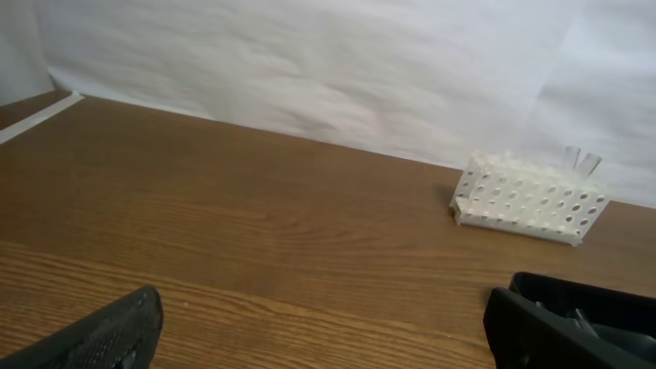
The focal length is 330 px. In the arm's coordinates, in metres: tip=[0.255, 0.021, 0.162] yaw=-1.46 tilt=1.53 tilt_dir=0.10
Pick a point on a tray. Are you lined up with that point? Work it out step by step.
Tray: pixel (615, 300)
Going straight down, the gripper lands: below the picture
Offset right in the picture ≈ 0.316 m
Offset up in the picture ≈ 0.186 m
Picture right, in the arm's axes = (cos(yaw), sin(yaw)) = (cos(-1.46), sin(-1.46)) = (0.111, -0.994)
Picture up, in the arm's axes = (-sin(yaw), cos(yaw)) = (0.994, 0.111)
Move = offset right · picture right + offset up · picture up = 0.316 · (0.111, -0.994) + 0.186 · (0.994, 0.111) = (0.220, -0.293) m
Goal = tip + move = (0.255, 0.021) + (0.220, -0.293) = (0.475, -0.272) m
Length of the move = √(0.220² + (-0.293)²) = 0.366 m
Lined up (within 0.02 m)? 0.366 ≥ 0.02, so no
